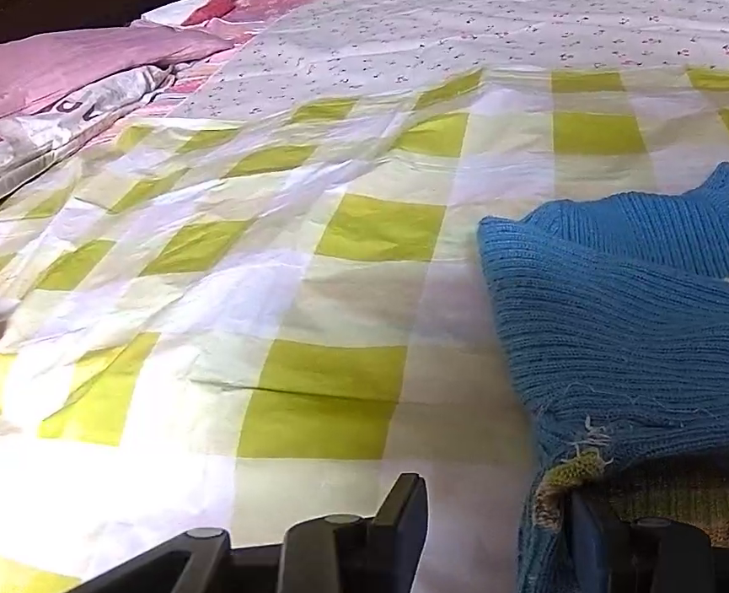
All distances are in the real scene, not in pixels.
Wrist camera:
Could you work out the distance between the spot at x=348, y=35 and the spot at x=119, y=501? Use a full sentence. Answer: Going straight from the spot at x=348, y=35 to the spot at x=119, y=501 covers 749 mm.
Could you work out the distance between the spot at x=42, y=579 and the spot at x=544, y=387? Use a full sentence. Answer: Going straight from the spot at x=42, y=579 to the spot at x=544, y=387 covers 208 mm.
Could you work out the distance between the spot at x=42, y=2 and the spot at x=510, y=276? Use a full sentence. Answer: Going straight from the spot at x=42, y=2 to the spot at x=510, y=276 covers 1195 mm.
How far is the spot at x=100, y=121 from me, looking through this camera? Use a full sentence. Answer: The z-distance from the camera to the spot at x=100, y=121 is 711 mm.
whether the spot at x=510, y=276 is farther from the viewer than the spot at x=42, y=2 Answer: no
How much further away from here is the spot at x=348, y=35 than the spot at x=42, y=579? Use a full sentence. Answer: With the spot at x=42, y=579 set to zero depth, the spot at x=348, y=35 sits at 619 mm.
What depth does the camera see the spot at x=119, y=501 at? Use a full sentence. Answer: Looking through the camera, the spot at x=119, y=501 is about 231 mm away.
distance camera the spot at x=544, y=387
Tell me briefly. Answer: The camera depth at the spot at x=544, y=387 is 185 mm.
